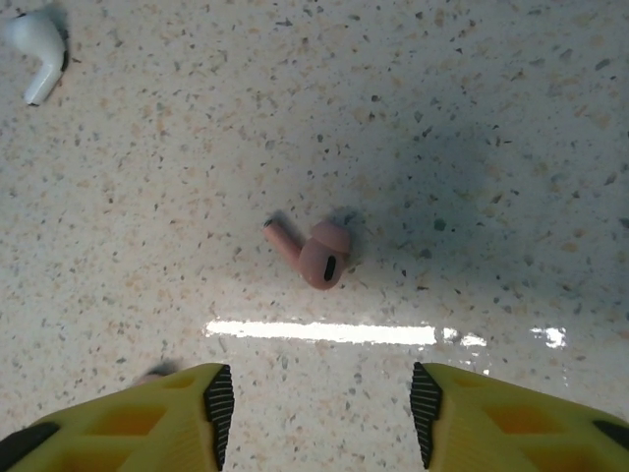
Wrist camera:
[request] What distance separates pixel 474,221 from the camera?
(A) 6.3 centimeters (B) 11.7 centimeters
[reply] (B)
[request] How far does the camera sit from the pink earbud seen at 316,257?
(A) 51.8 centimeters (B) 25.1 centimeters (C) 12.1 centimeters (D) 107.1 centimeters
[reply] (C)
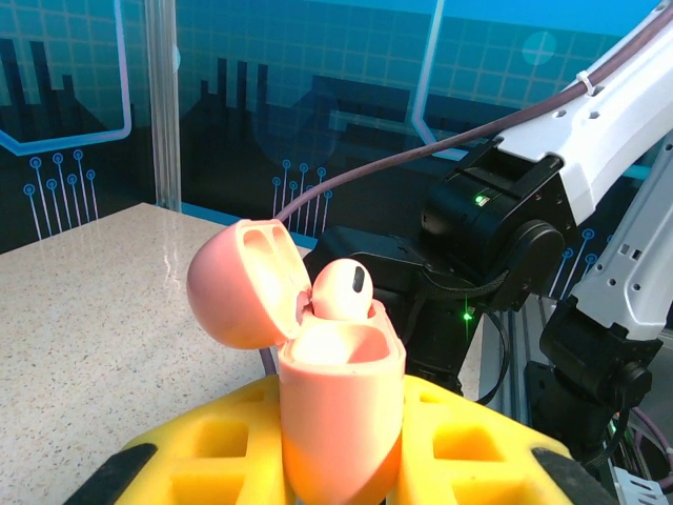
[request] What distance separates the pink case seen at 342,416 from the camera?
(A) 21.0 centimeters (B) 5.9 centimeters (C) 11.1 centimeters
[reply] (B)
[request] How far does the camera sit from pixel 293,423?
(A) 6.2 centimeters (B) 4.1 centimeters
[reply] (A)
